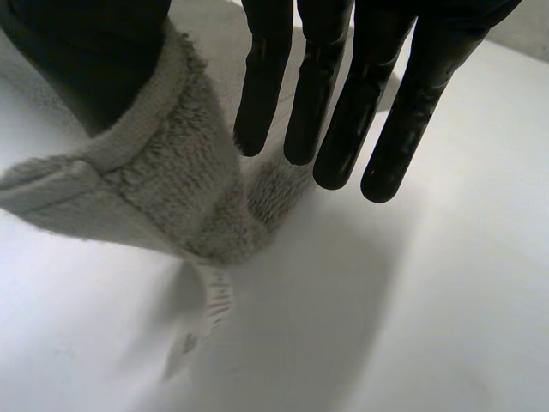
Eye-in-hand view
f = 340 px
Can you tell how far the spot at [547, 148] is from the camera? [millimeters] Roughly is fine.

431

Can you tell how far the spot at [456, 112] is from the camera? [millimeters] Roughly is fine.

459

Can you tell how far the spot at [455, 104] is from the camera? [millimeters] Roughly is fine.

470

Can you tell how far the spot at [533, 60] is from the camera? [millimeters] Roughly is fine.

578

Can you tell how far the spot at [483, 95] is from the camera? [millimeters] Roughly is fine.

492

Can you tell how far the spot at [528, 71] is from the camera? [millimeters] Roughly is fine.

552

